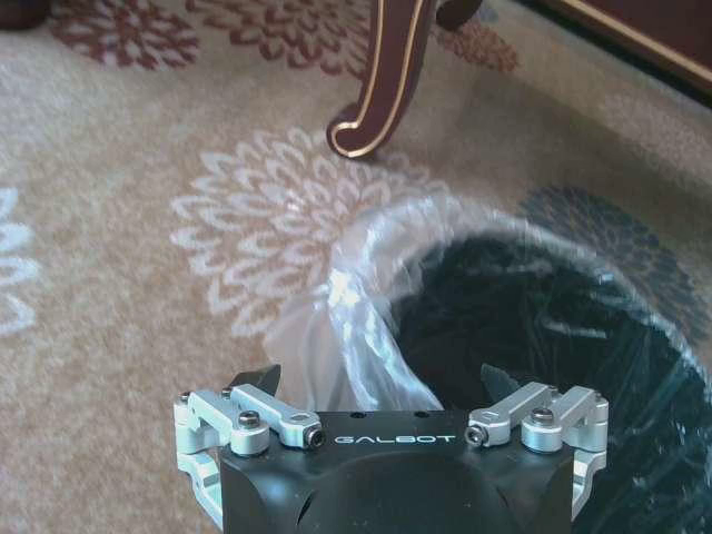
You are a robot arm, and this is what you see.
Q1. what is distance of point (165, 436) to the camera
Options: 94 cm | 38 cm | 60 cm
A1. 38 cm

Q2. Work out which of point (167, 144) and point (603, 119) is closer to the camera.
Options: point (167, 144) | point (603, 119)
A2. point (167, 144)

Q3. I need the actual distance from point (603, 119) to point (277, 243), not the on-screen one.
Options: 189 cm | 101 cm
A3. 101 cm

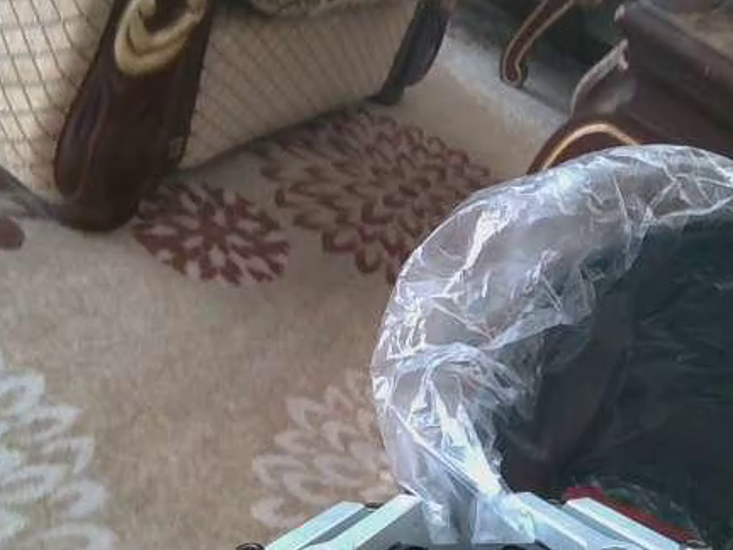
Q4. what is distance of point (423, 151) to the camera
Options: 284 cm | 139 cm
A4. 139 cm

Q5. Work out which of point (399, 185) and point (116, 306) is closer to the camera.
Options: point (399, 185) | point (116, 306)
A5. point (116, 306)

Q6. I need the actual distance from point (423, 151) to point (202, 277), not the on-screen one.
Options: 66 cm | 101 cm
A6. 66 cm

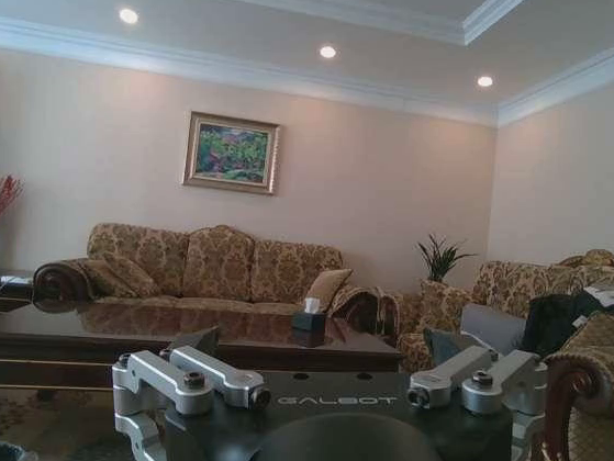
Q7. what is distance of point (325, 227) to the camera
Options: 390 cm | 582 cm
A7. 390 cm

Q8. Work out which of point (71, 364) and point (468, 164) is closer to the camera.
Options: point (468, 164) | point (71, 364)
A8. point (71, 364)

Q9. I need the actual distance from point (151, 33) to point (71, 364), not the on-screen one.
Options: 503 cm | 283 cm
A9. 283 cm

